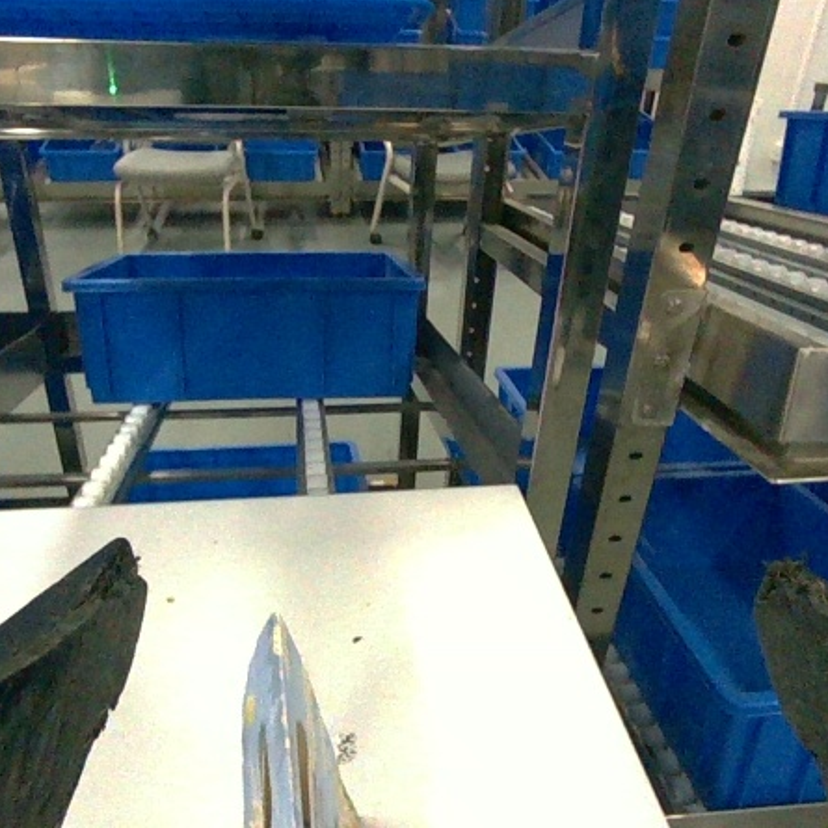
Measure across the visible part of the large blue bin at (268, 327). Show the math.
Physical size ≈ 44.8 cm
Edges: (80, 327), (415, 327)
Size in the image = 415 - 80 = 335 px
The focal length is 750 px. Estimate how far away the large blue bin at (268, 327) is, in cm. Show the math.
Depth = focal length · physical size / size in the image = 750 · 44.8 / 335 = 100.3 cm
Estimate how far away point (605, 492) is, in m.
0.69
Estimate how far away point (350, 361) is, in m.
1.03
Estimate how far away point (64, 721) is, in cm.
8.1
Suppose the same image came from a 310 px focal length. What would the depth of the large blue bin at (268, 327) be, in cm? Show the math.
Depth = focal length · physical size / size in the image = 310 · 44.8 / 335 = 41.5 cm
